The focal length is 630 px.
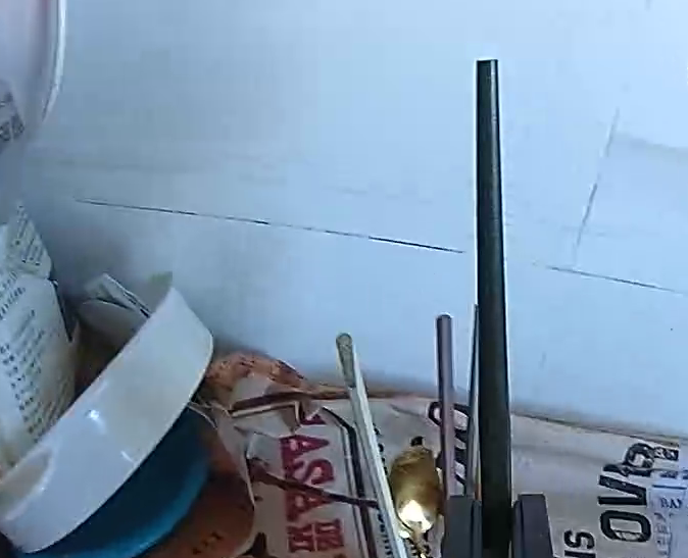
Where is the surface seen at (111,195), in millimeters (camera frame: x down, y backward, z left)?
(-60, -413, 163)

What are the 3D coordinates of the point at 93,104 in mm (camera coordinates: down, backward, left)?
(-115, -378, 168)

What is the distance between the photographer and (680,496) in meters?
0.42

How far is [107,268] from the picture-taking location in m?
0.45

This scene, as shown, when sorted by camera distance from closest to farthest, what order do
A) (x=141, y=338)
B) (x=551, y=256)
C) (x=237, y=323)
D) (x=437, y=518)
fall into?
(x=437, y=518) → (x=141, y=338) → (x=551, y=256) → (x=237, y=323)

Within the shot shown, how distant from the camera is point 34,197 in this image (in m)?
0.43

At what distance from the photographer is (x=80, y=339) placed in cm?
37.5

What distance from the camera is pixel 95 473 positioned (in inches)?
10.90

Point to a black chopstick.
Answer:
(488, 270)

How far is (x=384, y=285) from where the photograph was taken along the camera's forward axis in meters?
0.41

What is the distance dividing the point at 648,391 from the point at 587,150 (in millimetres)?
190

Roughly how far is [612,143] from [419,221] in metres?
0.12

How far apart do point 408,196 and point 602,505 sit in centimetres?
27.1

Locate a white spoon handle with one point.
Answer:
(363, 436)

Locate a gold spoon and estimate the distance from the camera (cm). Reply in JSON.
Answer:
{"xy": [415, 486], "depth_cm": 27.1}

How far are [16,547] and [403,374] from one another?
0.935 ft

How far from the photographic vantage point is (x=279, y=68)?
0.34m

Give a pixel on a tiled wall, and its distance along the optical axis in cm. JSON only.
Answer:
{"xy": [396, 5], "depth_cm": 31.1}

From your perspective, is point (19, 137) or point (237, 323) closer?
point (19, 137)

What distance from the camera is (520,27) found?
301 millimetres

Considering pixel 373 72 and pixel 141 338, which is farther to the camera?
pixel 373 72
